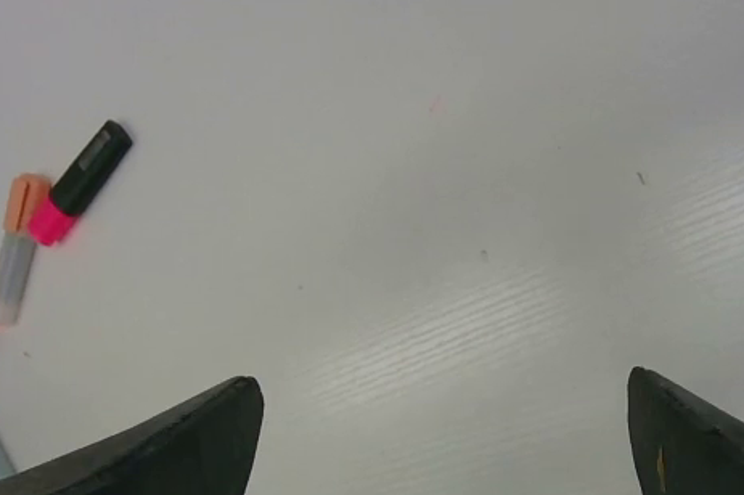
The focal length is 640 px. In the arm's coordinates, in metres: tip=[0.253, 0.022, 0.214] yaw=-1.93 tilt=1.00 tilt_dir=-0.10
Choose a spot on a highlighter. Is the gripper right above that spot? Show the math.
Highlighter: at (84, 179)
Spot straight below the gripper: (596, 367)
Offset right in the picture ≈ -0.348 m
Offset up in the picture ≈ 0.133 m
Picture right, in the arm's axes = (cos(yaw), sin(yaw)) = (cos(-1.93), sin(-1.93)) = (-0.352, -0.936)
Picture up, in the arm's axes = (-sin(yaw), cos(yaw)) = (0.936, -0.352)
Move = offset right × picture right + offset up × picture up = -0.348 × (-0.352, -0.936) + 0.133 × (0.936, -0.352) = (0.247, 0.279) m
Target = tip + move = (0.253, 0.022) + (0.247, 0.279) = (0.500, 0.301) m
Length of the move = √(0.247² + 0.279²) = 0.373 m
Lined up (within 0.02 m)? 0.373 ≥ 0.02, so no
